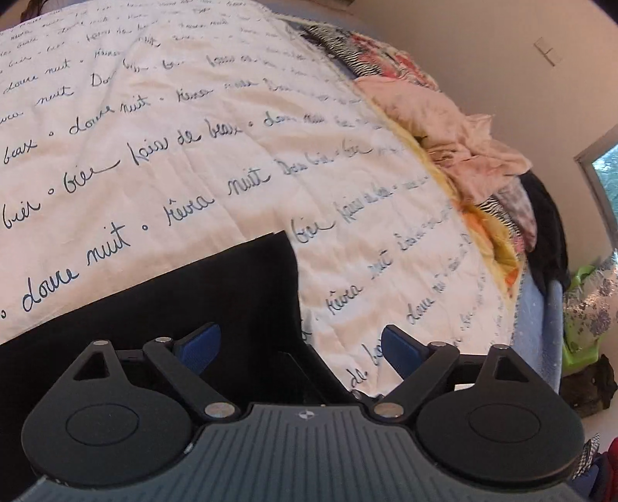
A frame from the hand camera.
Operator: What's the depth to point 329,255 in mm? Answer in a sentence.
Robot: I'd estimate 236 mm.
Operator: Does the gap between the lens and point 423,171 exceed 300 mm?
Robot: Yep.
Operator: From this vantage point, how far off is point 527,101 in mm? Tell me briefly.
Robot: Roughly 1001 mm.
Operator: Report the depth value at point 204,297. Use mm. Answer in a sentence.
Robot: It's 165 mm away.
